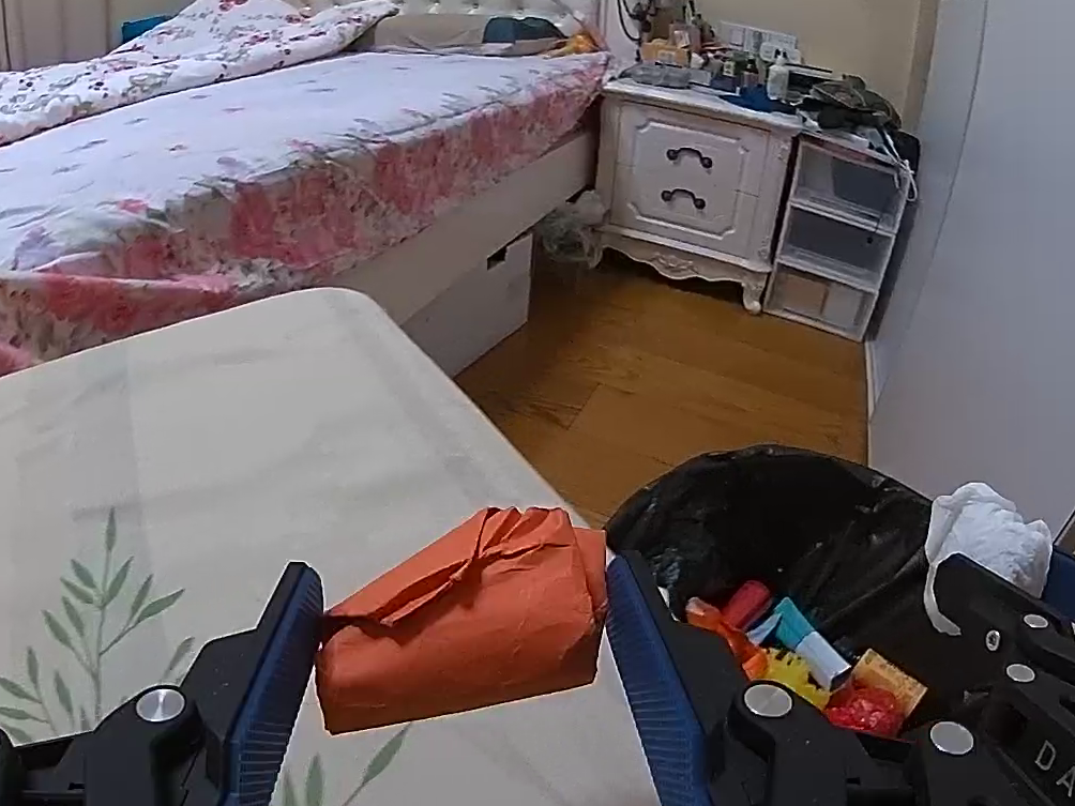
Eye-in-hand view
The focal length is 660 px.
Quick one: tapping the white tissue wad to move it farther from the orange wrapper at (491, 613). right or left side, as seen in the image? Left.
Which way, leftward or rightward in the camera's view, must the orange wrapper be slid to knock into the white tissue wad? Rightward.
